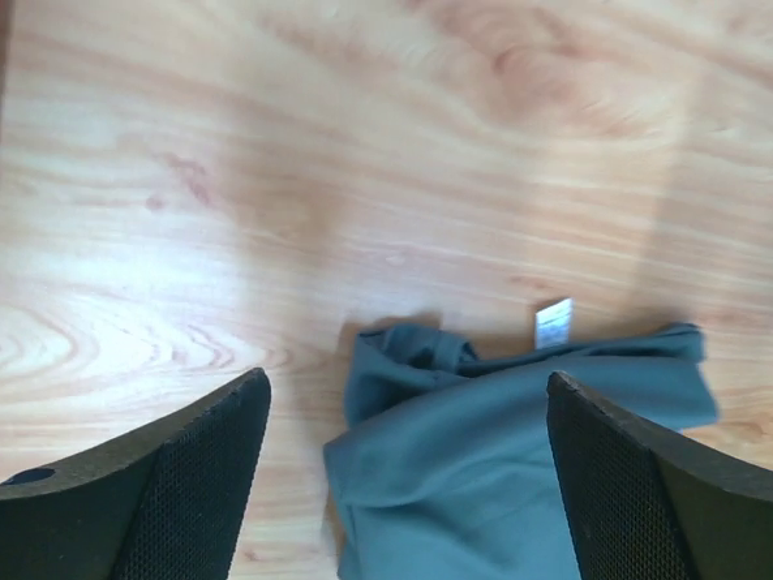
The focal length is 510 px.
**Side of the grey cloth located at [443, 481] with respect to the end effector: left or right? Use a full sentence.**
Compared with the jaws, the grey cloth located at [443, 481] is off to the right.

